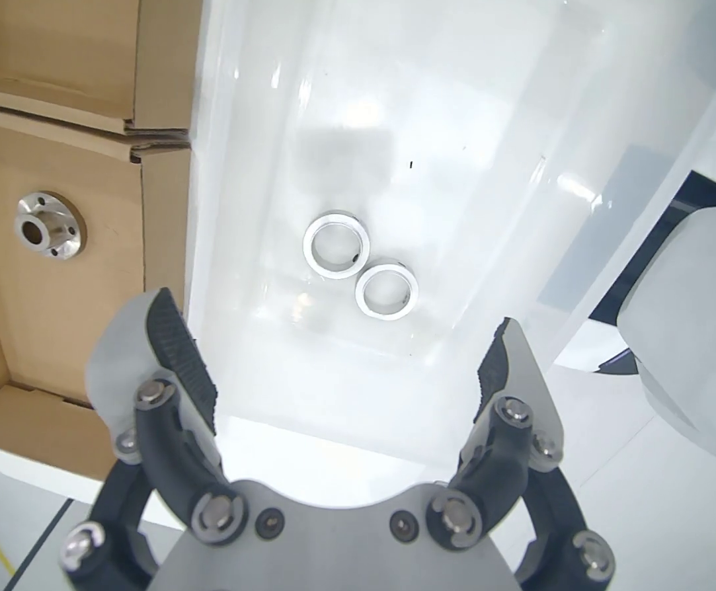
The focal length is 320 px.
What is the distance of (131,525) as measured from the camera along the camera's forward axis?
6.4 cm

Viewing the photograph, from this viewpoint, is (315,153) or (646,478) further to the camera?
(646,478)

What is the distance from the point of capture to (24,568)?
0.473 metres

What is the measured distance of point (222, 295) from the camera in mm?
263

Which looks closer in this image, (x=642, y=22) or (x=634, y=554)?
(x=642, y=22)

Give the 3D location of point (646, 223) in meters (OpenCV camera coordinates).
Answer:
(0.215, -0.053, 0.237)

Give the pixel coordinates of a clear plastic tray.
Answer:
(643,122)

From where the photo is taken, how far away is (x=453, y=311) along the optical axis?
0.887 feet

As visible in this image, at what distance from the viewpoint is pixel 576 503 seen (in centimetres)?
7.3

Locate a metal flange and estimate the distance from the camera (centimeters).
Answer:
(50,226), 21.6 centimeters

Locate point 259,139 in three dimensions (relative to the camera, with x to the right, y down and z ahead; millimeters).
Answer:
(-67, -107, 212)

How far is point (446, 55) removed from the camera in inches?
7.53

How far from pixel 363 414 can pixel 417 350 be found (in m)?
0.094

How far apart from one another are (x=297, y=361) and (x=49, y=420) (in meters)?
0.280

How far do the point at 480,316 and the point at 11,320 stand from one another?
45.1 cm

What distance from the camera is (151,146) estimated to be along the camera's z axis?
6.69 inches

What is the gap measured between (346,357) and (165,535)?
2.314 feet

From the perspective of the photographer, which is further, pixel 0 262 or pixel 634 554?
pixel 634 554

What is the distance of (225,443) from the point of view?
348mm
